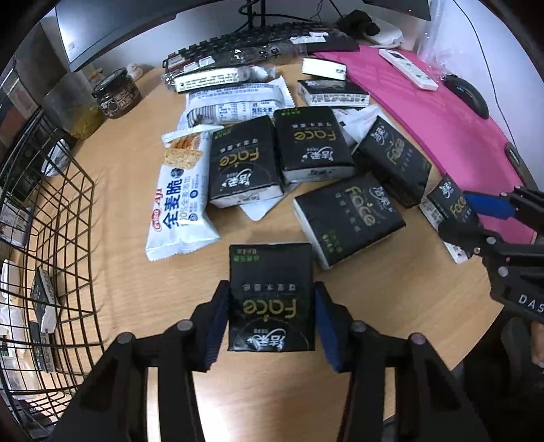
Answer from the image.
> Please tell me the depth of the black tissue pack near (271, 295) as seen from the camera. Give it in mm.
108 millimeters
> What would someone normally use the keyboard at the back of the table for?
It is used for typing on a computer.
> Could you estimate how far the point at (373, 220) is from the camera in mm?
117 millimeters
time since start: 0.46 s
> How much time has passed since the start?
0.46 s
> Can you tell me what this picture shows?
A robot works at a cluttered wooden table with dark packets, snack wrappers, a wire basket and a keyboard on it.
> Guess how far the wooden desk near (135, 272) is from the lens. Give it in mm.
136 millimeters
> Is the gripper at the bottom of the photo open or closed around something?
Closed around a black packet
